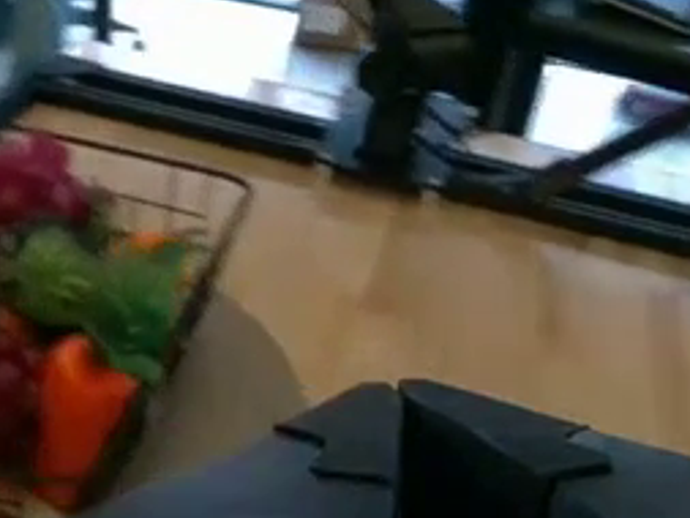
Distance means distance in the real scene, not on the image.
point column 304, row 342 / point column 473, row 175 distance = 312 millimetres
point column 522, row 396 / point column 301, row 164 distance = 370 millimetres
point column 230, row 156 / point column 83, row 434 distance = 553 millimetres
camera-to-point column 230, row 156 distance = 915 millimetres
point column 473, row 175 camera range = 901 millimetres
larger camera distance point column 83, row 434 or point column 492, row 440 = point column 83, row 434
